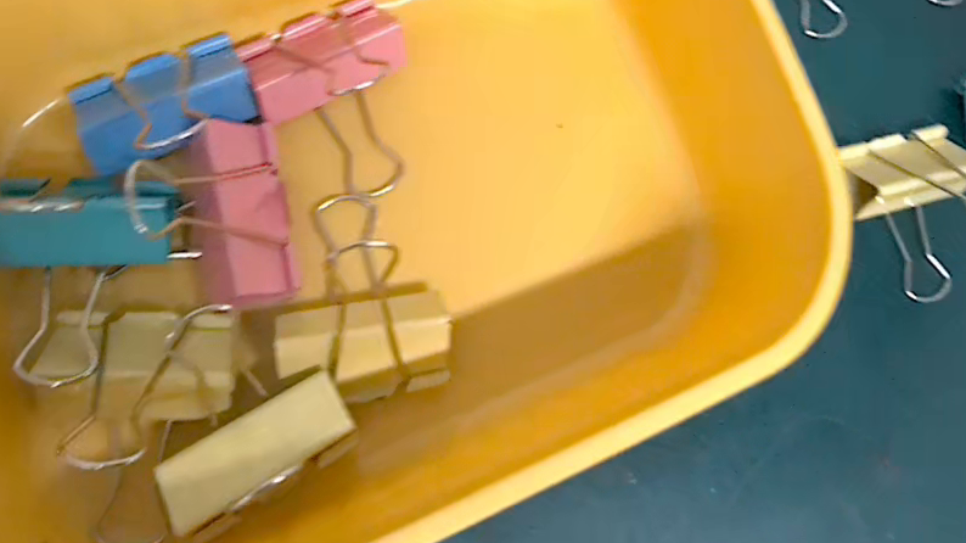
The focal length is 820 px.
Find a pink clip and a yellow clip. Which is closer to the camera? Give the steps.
Pink clip: at (337, 49), depth ≈ 25.7 cm
Yellow clip: at (296, 430), depth ≈ 21.8 cm
Compare the depths: 21.8 < 25.7
Closer: yellow clip
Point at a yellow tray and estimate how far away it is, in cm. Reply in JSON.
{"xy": [621, 217], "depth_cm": 27.9}
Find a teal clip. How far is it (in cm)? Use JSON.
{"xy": [45, 227], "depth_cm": 22.2}
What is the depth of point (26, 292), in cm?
23.1
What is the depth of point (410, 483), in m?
0.221
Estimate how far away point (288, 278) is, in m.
0.243
